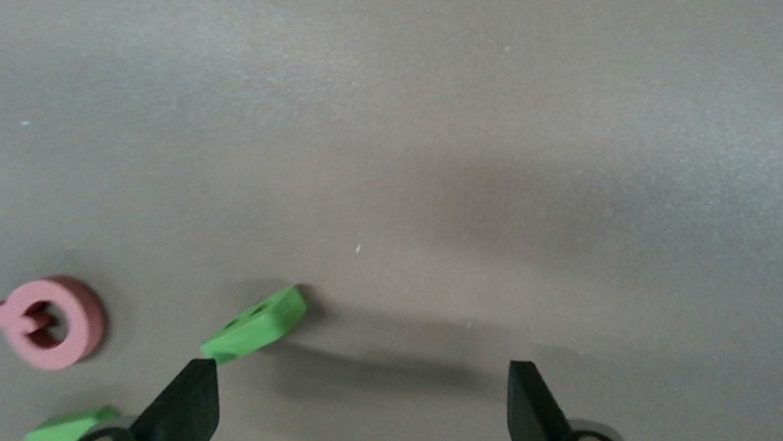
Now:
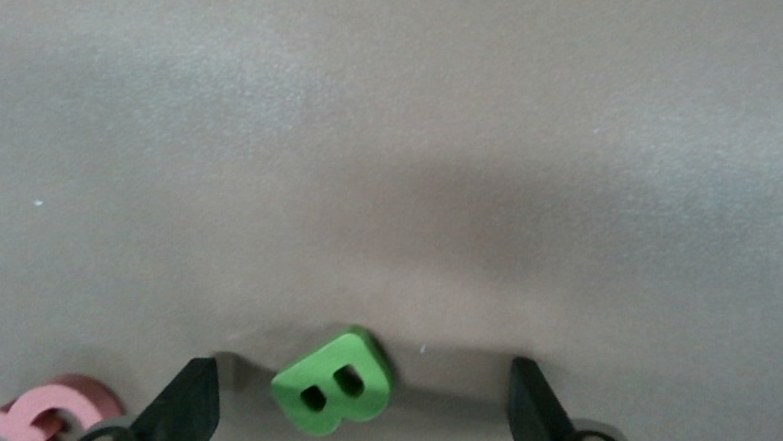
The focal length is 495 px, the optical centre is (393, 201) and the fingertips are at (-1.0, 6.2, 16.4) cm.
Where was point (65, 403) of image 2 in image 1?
[52, 296]
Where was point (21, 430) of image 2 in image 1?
[13, 320]
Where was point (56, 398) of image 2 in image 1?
[45, 291]
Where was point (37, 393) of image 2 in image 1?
[28, 287]
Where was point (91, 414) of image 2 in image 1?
[75, 309]
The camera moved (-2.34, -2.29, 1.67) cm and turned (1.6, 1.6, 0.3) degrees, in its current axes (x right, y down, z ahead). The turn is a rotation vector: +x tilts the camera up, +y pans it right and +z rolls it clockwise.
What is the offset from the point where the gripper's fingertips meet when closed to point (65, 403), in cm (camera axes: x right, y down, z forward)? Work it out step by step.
In image 1: (52, 296)
Lens distortion: small
Corrected for the turn = (52, 296) rotated by (-1.6, -1.6, -0.3) degrees = (30, 314)
Disparity in y = 314 − 403 = -89 px
Pixels from centre = 314 − 201 = 113 px
Depth = (focal length × move down − pixels from centre × move ahead) / disparity = (495 × (-2.29) − 113 × 1.67) / (-89) = (-1133.55 − 188.71) / (-89) = -1322.26 / (-89) = 14.9 cm
Right of the camera = (x − centre x) × depth / focal length = (65 − 393) × 14.9 / 495 = -9.9 cm
Down from the camera = (y − centre y) × depth / focal length = (403 − 201) × 14.9 / 495 = 6.1 cm
From the fingertips = (right, down, depth) − fingertips = (-9.9, 6.1, 14.9) − (-1.0, 6.2, 16.4) = (-8.9, -0.1, -1.5) cm
Between the fingers? no
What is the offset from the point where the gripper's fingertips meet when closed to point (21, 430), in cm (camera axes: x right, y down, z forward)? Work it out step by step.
In image 1: (13, 320)
Lens distortion: small
Corrected for the turn = (13, 320) rotated by (-1.6, -1.6, -0.3) degrees = (-12, 340)
Disparity in y = 340 − 430 = -90 px
Pixels from centre = 340 − 201 = 139 px
Depth = (focal length × move down − pixels from centre × move ahead) / disparity = (495 × (-2.29) − 139 × 1.67) / (-90) = (-1133.55 − 232.13) / (-90) = -1365.68 / (-90) = 15.2 cm
Right of the camera ≈ -11.6 cm
Down from the camera ≈ 7.0 cm
From the fingertips = (right, down, depth) − fingertips = (-11.6, 7.0, 15.2) − (-1.0, 6.2, 16.4) = (-10.6, 0.8, -1.2) cm
Between the fingers? no
